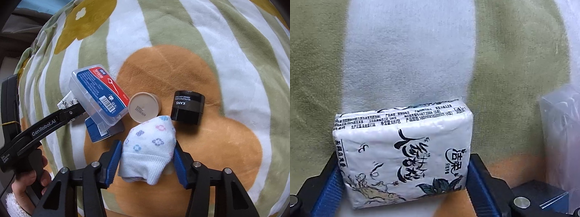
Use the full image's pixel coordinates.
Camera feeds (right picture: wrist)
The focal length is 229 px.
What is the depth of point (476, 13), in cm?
11.8
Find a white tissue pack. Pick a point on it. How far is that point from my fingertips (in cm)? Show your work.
Where the fingertips would meet: pixel (404, 171), depth ≈ 13.1 cm
White tissue pack: pixel (403, 153), depth ≈ 9.5 cm
Ahead = object depth - fingertip depth = 9.5 - 13.1 = -3.6 cm
Right of the fingertips ≈ -0.1 cm
Down from the fingertips ≈ -1.7 cm
Straight-line distance = sqrt(ahead^2 + right^2 + down^2) = sqrt((-3.6)^2 + (-0.1)^2 + (-1.7)^2) = 4.0 cm
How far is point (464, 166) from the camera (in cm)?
10.2
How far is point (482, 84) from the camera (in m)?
0.117
